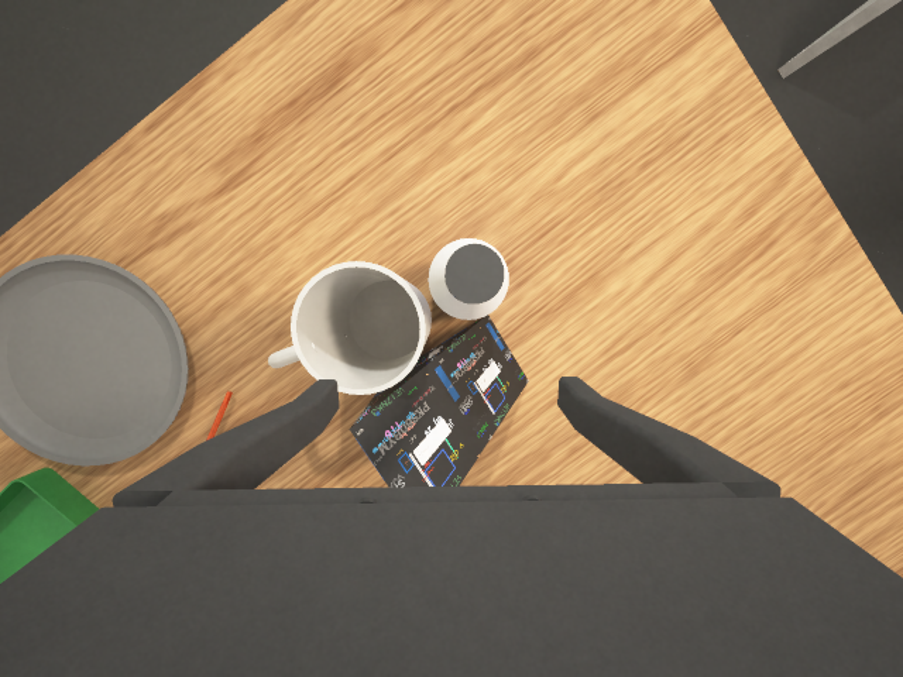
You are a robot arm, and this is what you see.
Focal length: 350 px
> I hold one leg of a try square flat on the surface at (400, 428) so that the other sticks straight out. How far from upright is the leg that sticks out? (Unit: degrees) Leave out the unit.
53
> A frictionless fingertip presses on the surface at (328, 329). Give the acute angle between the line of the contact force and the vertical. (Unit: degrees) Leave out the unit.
90
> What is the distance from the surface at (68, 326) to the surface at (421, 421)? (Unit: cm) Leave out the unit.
32.3
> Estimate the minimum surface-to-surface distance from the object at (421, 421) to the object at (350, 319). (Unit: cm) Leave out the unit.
0.4
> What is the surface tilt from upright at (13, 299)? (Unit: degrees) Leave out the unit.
68
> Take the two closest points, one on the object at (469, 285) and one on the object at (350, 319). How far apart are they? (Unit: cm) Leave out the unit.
0.7
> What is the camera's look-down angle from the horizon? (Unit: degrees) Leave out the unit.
84
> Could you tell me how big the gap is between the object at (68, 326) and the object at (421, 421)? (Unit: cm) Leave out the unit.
16.6
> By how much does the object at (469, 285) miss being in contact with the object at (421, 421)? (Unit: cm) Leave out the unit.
0.8
